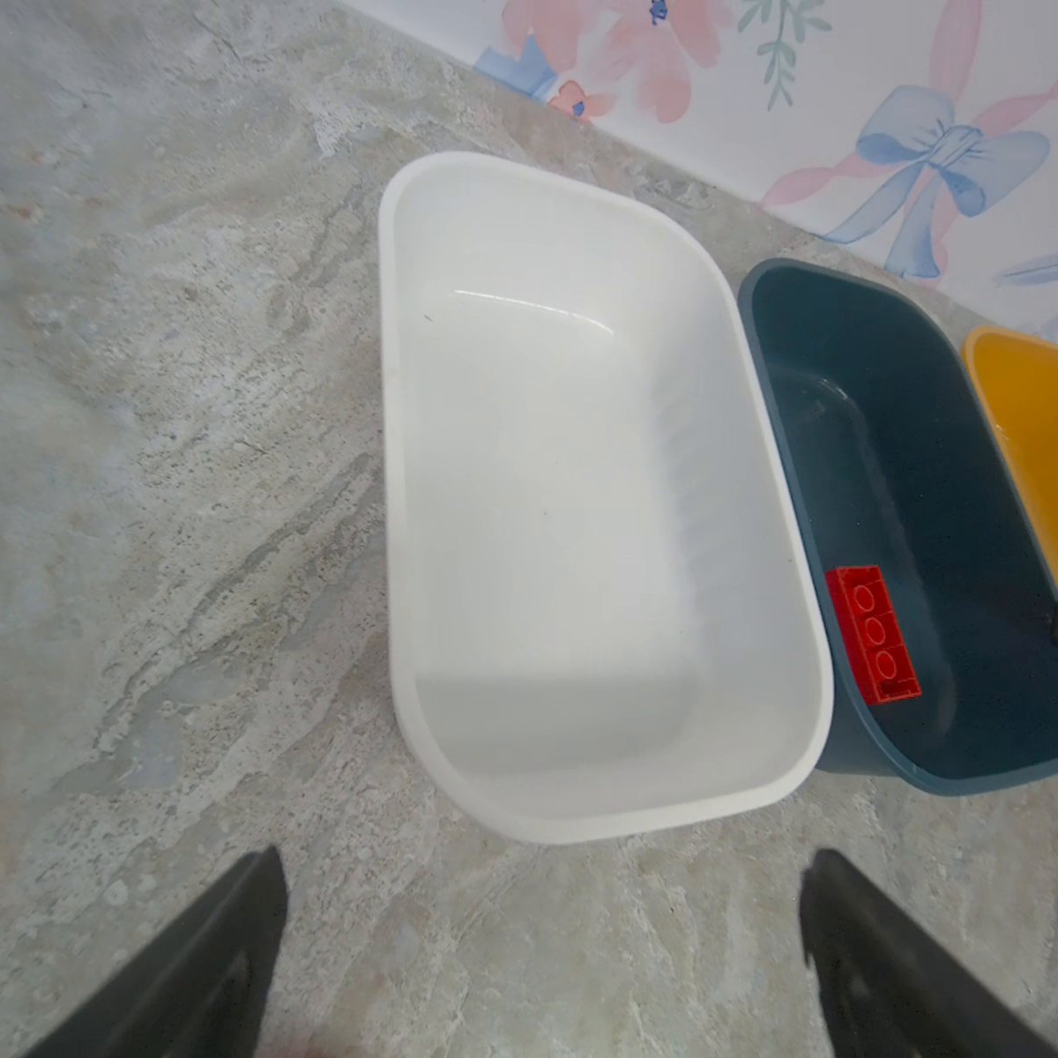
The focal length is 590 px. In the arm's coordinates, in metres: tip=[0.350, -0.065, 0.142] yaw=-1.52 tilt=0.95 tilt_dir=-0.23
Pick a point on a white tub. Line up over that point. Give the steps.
White tub: at (580, 503)
Going straight down, the gripper lands at: (397, 860)
Offset right in the image ≈ 0.071 m
Offset up in the image ≈ 0.141 m
Image right, in the arm's axes = (cos(yaw), sin(yaw)) = (cos(-1.52), sin(-1.52)) = (0.051, -0.999)
Image up, in the arm's axes = (-sin(yaw), cos(yaw)) = (0.999, 0.051)
Move = offset right × image right + offset up × image up = 0.071 × (0.051, -0.999) + 0.141 × (0.999, 0.051) = (0.144, -0.064) m
Target = tip + move = (0.350, -0.065) + (0.144, -0.064) = (0.494, -0.129) m
Distance to move = √(0.144² + (-0.064)²) = 0.158 m
Already lined up (within 0.02 m)? 0.158 ≥ 0.02, so no
